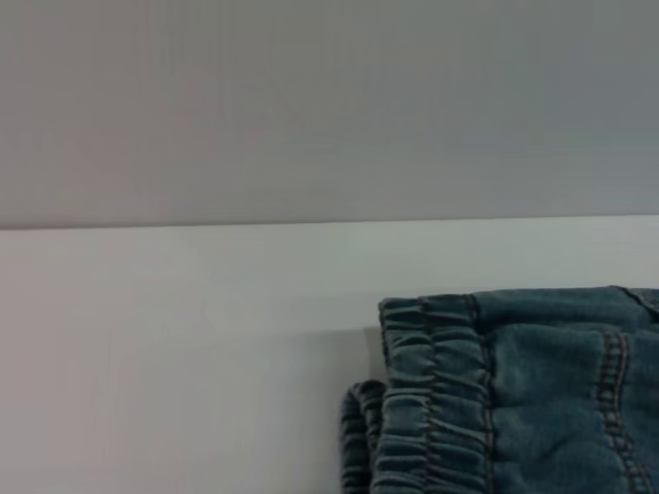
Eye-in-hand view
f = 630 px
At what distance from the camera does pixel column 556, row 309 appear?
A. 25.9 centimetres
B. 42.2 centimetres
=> A.
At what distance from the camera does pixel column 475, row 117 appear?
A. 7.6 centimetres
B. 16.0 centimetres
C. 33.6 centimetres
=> C.
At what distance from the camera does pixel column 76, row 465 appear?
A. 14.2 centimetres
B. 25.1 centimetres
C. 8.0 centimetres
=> B.
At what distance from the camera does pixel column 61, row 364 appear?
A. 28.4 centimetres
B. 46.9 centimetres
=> A.
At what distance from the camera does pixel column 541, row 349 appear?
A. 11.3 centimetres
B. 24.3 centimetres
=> B.
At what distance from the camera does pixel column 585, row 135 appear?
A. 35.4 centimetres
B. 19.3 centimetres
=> A.
